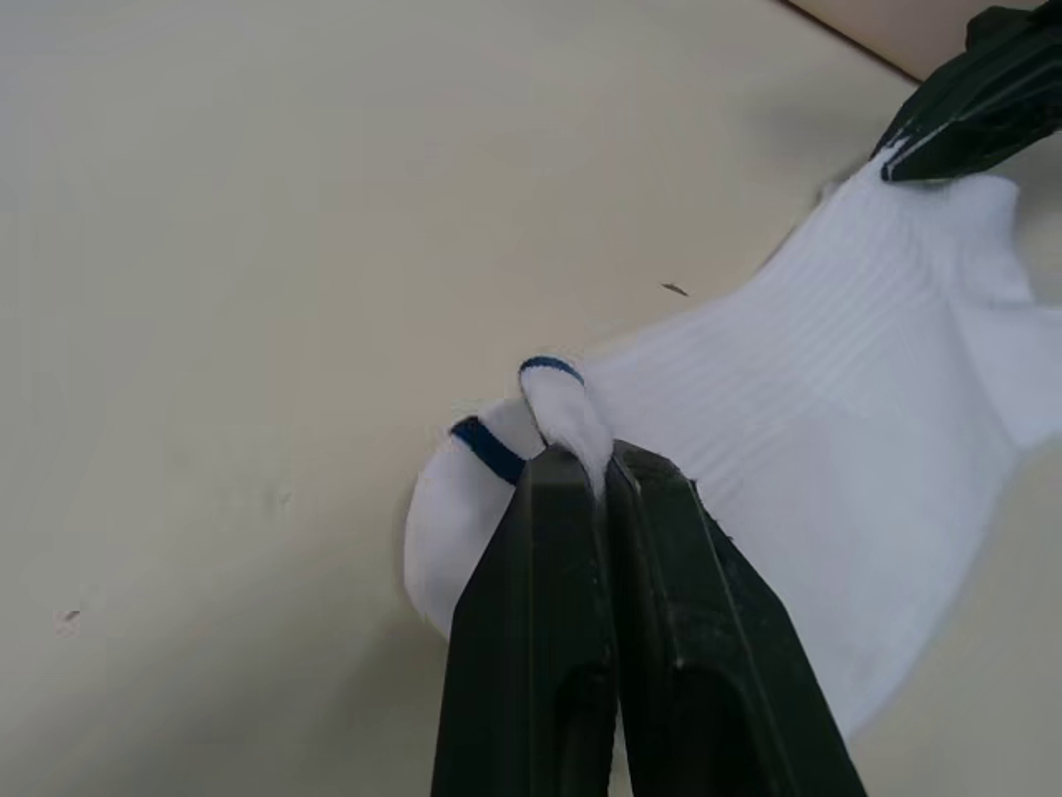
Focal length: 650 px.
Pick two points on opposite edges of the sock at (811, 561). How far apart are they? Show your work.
True size ≈ 8.7 cm
Endpoints: (670, 319), (889, 695)
Size in the image = √((889 − 670)² + (695 − 319)²) = 435 px
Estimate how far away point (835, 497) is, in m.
0.134
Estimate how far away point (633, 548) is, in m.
0.070
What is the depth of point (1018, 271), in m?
0.194
